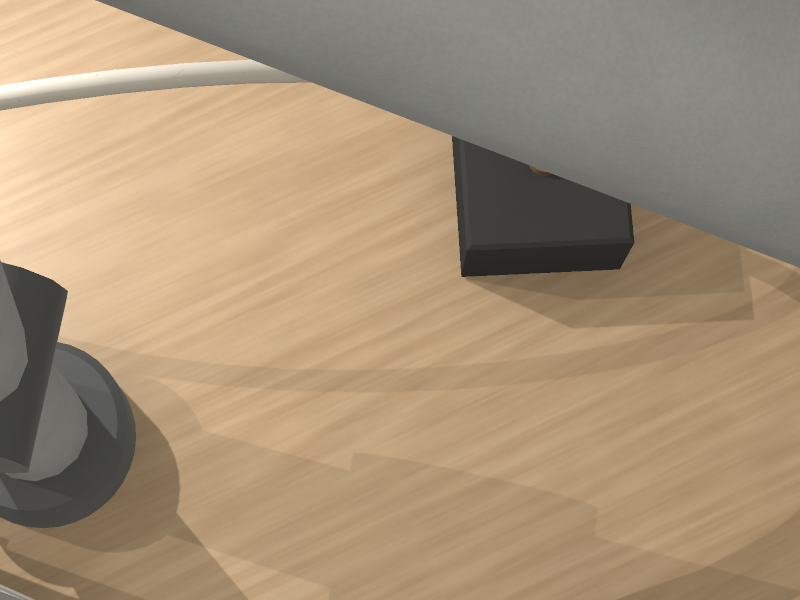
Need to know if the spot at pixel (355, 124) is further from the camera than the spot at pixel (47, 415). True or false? True
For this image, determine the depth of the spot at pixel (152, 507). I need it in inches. 29.4 in
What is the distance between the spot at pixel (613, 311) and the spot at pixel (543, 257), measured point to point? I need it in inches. 2.0 in
